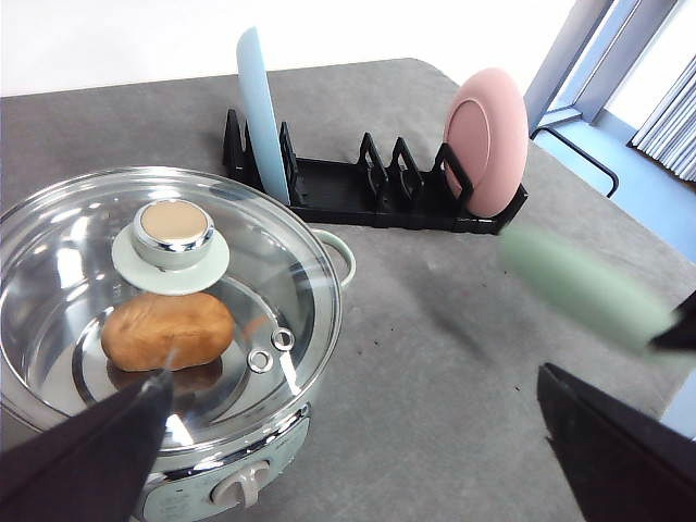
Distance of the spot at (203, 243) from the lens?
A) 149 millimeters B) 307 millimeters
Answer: B
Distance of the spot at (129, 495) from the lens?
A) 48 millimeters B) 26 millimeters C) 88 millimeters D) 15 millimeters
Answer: C
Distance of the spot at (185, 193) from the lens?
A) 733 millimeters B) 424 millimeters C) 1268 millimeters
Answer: B
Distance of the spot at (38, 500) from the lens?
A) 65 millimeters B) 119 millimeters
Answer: A
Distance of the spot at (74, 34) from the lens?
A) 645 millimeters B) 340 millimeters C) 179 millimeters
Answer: A
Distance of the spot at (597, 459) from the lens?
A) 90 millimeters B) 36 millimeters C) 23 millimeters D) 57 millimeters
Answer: A
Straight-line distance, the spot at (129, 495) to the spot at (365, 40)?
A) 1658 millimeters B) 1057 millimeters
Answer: B
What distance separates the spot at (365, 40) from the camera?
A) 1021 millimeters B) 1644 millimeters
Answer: A
